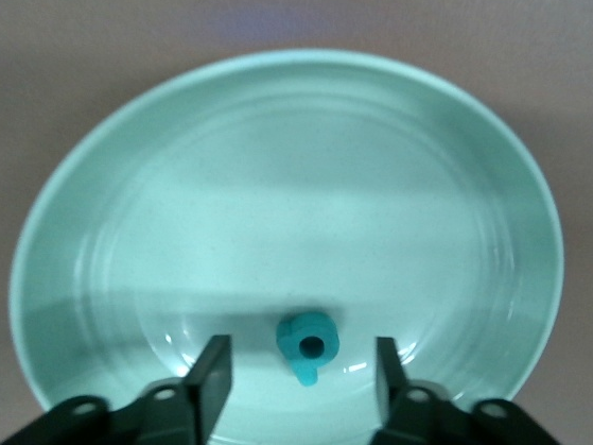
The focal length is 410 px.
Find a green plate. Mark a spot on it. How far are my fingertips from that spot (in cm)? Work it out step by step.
Where the fingertips would meet: pixel (305, 358), depth: about 16.4 cm
Green plate: pixel (488, 164), depth: about 14.6 cm
Forward = object depth - fingertip depth = 14.6 - 16.4 = -1.8 cm
Right of the fingertips: about 6.6 cm
Down from the fingertips: about -7.6 cm
Total distance = sqrt(forward^2 + right^2 + down^2) = sqrt((-1.8)^2 + 6.6^2 + (-7.6)^2) = 10.2 cm
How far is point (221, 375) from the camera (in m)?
0.146
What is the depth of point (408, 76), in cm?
11.7
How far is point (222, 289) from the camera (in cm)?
16.1
